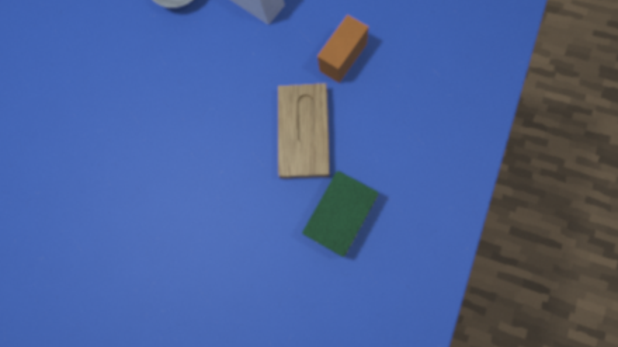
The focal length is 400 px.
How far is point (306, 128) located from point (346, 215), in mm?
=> 136
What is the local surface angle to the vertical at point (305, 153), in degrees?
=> 90
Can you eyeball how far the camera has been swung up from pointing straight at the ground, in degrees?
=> 14
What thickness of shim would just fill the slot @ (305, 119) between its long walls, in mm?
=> 24
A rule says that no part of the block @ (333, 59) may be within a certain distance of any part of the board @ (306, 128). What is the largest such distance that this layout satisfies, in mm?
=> 16
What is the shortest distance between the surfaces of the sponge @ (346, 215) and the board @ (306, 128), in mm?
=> 8
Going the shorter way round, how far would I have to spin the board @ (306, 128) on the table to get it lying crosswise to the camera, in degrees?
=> 89
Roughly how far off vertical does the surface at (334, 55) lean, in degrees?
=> 89
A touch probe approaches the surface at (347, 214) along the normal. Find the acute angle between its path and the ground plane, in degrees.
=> 90
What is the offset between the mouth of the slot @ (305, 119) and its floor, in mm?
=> 6
